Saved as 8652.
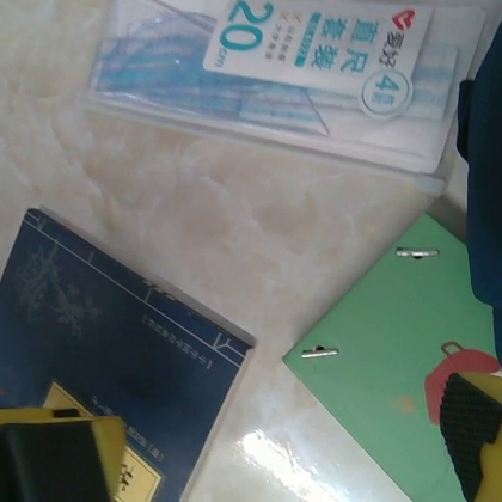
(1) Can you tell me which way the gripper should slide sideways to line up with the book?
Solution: left
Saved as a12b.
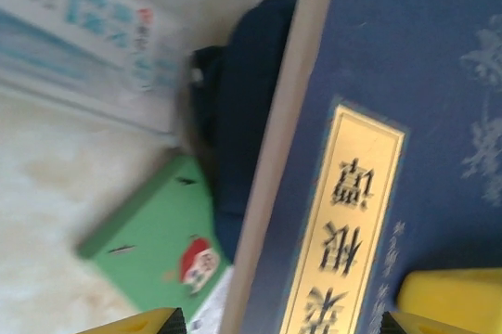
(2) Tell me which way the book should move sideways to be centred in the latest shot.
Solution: left
